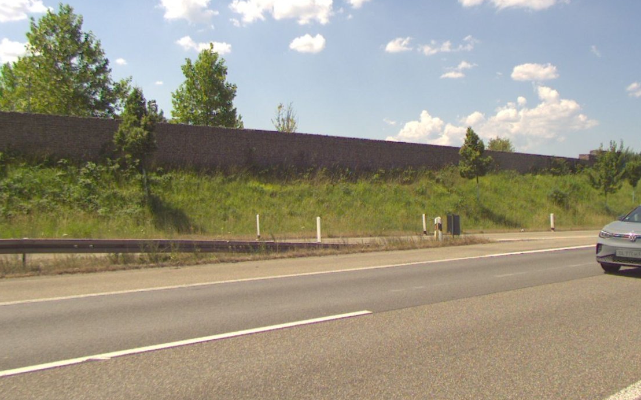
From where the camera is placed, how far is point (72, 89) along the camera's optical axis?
32099mm

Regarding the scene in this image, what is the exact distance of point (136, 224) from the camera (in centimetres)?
2534

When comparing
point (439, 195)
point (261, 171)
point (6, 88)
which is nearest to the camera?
point (261, 171)

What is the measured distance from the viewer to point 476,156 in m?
37.8

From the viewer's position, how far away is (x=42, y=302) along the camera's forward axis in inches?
333

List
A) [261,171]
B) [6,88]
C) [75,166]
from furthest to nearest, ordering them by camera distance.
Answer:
[6,88], [261,171], [75,166]

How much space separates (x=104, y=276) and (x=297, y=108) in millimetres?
30398

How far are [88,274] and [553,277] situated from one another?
9.40 meters

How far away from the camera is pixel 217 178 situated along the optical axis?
101 ft

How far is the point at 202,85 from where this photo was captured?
39820 millimetres

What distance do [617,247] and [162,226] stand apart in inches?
731

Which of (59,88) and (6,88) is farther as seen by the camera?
(6,88)

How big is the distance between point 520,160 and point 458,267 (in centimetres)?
3789

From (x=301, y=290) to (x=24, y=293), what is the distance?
451cm

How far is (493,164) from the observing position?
46.3 m

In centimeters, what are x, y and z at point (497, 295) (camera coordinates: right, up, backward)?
(284, -147, -924)

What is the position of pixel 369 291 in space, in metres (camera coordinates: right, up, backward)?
(0.82, -1.48, -9.71)

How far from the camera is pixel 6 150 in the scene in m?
26.4

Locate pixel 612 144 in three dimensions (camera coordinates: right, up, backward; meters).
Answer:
(23.65, 4.29, -46.90)

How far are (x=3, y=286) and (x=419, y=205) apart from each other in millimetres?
28534

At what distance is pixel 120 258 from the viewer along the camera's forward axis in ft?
43.5

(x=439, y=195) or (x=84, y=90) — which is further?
(x=439, y=195)

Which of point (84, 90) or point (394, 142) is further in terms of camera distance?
point (394, 142)
